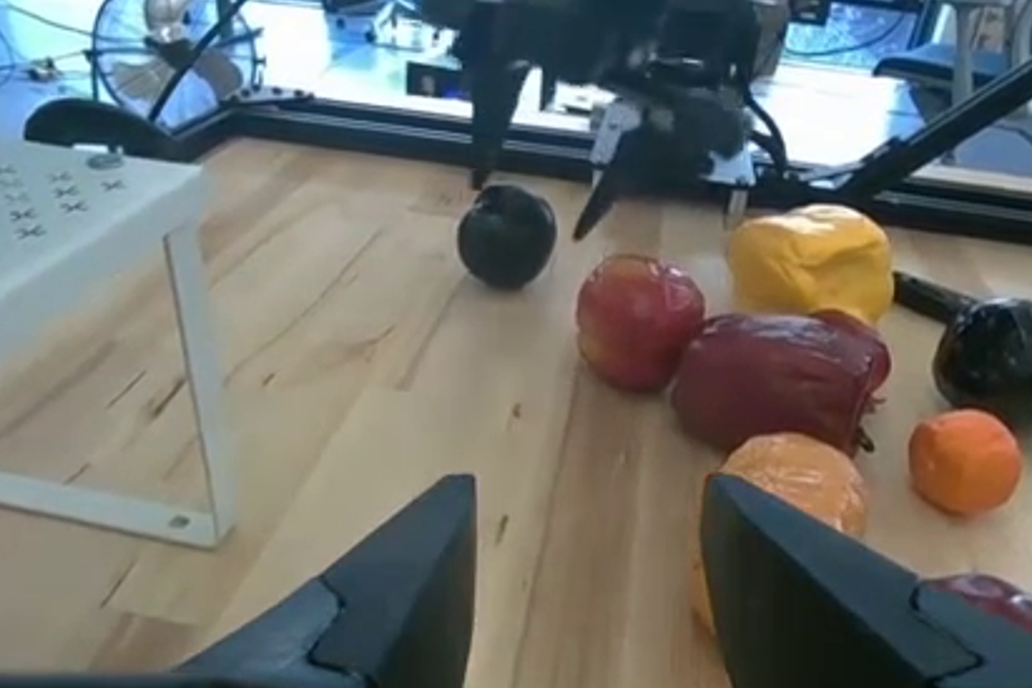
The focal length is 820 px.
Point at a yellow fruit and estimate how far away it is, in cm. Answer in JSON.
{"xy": [809, 257], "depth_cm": 41.6}
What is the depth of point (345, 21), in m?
3.68
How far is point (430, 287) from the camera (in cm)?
47.5
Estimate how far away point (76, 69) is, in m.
3.56
